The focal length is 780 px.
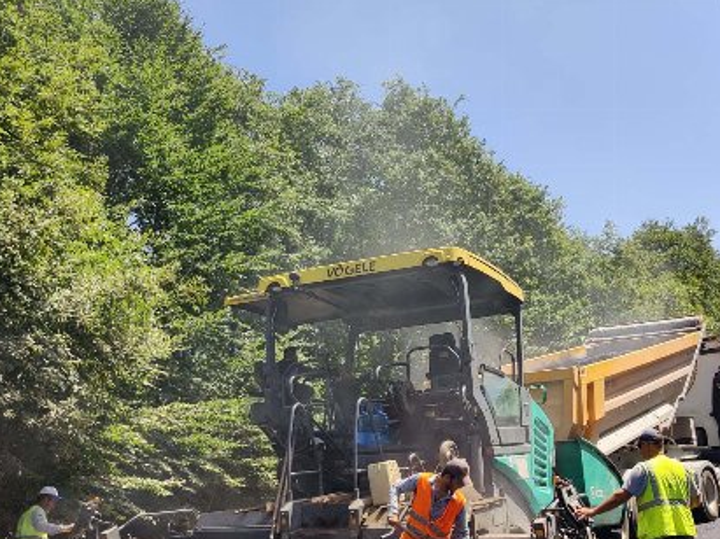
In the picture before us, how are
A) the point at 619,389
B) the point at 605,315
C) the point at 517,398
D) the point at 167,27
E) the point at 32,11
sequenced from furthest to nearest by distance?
1. the point at 605,315
2. the point at 167,27
3. the point at 32,11
4. the point at 619,389
5. the point at 517,398

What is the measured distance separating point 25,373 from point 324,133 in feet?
58.5

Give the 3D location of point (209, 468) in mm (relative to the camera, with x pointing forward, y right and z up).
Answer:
(11574, -2263, -2999)

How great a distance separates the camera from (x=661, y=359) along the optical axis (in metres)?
12.1

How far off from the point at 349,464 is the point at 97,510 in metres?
4.17

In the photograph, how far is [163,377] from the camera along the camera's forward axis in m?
12.7

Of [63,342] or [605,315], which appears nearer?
[63,342]

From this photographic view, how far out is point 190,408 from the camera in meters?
12.0

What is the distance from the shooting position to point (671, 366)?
41.8 feet

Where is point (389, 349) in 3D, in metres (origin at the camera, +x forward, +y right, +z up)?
(7.39, 0.29, -0.77)

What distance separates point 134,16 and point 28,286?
17062 millimetres

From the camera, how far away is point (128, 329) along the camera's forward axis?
29.2 ft

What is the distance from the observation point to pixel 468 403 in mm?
6142

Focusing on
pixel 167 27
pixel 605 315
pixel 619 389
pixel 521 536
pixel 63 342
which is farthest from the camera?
pixel 605 315

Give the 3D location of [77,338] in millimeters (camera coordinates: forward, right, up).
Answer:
(8475, -3060, -760)

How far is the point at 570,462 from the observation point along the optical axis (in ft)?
28.2

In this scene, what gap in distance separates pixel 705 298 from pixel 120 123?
3685 cm

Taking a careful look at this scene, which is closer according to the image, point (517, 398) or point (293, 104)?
point (517, 398)

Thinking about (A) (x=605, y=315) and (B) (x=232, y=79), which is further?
(A) (x=605, y=315)

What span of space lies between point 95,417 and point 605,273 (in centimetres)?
3177

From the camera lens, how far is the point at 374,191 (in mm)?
22024

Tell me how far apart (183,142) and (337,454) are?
11.4 m

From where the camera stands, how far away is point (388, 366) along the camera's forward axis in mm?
6697
